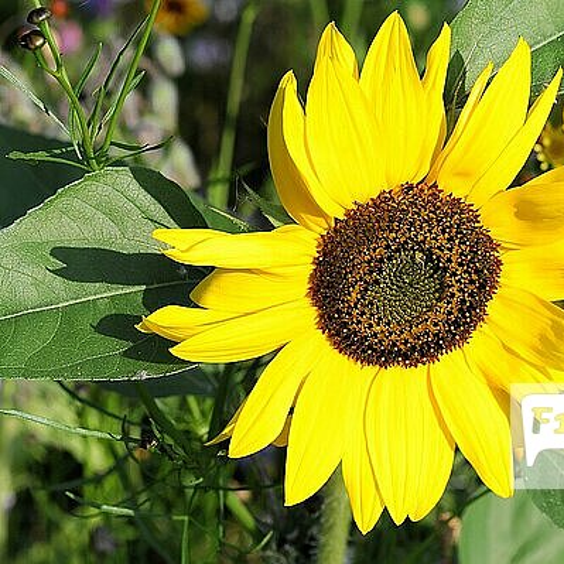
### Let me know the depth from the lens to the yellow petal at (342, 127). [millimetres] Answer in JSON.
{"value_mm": 470}

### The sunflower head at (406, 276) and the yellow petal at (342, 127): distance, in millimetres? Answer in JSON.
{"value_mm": 63}

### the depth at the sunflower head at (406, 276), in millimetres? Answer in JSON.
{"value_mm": 515}

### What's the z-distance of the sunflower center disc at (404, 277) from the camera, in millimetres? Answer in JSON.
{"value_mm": 515}

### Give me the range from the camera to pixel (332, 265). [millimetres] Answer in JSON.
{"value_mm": 499}

